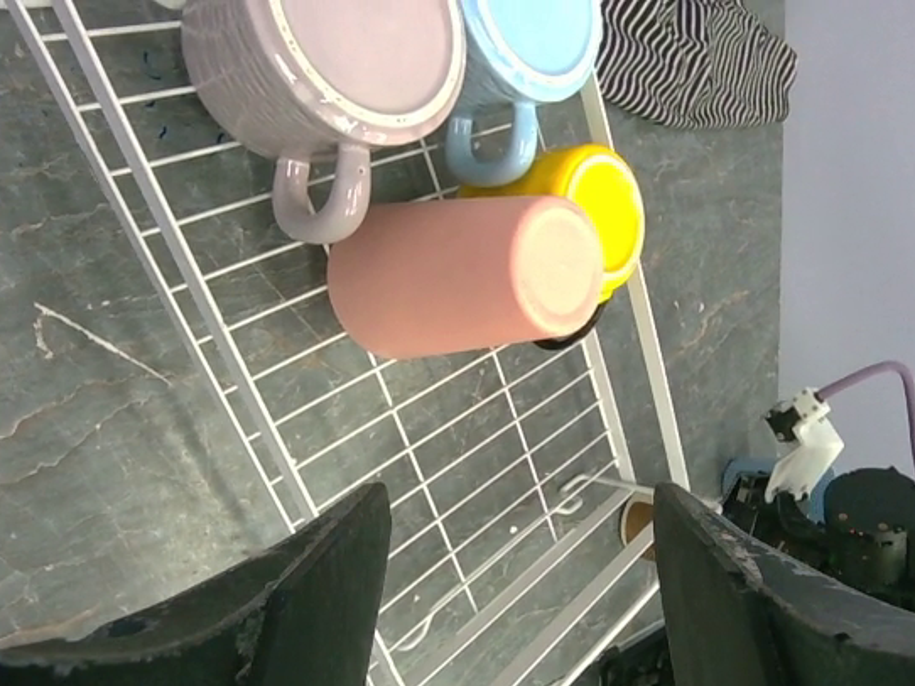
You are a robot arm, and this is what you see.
The pink mug at (441, 277) has a width of seven centimetres.
The nearer to the camera, of the blue mug at (530, 54) and the rack at (497, 446), is the blue mug.
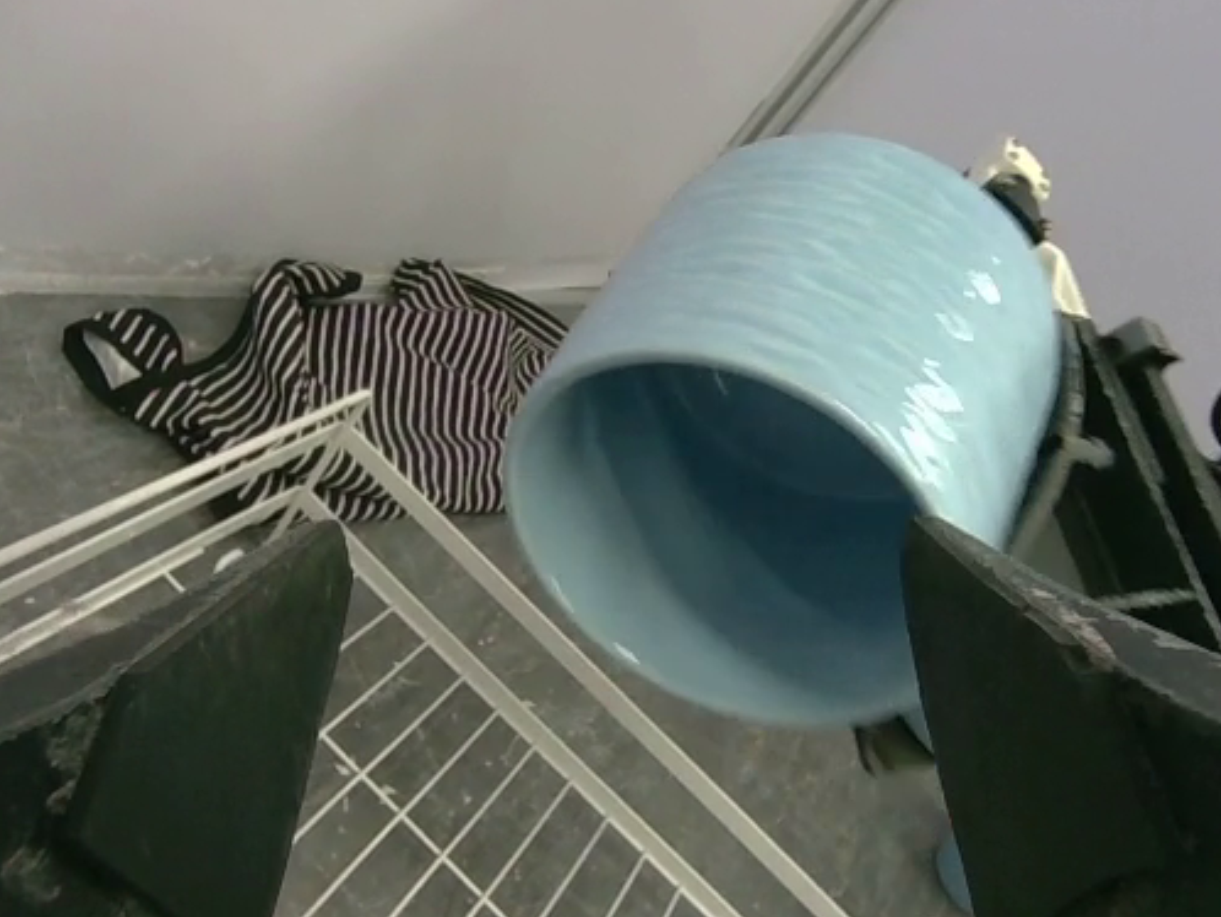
The light blue mug at (820, 356) has a width of nine centimetres.
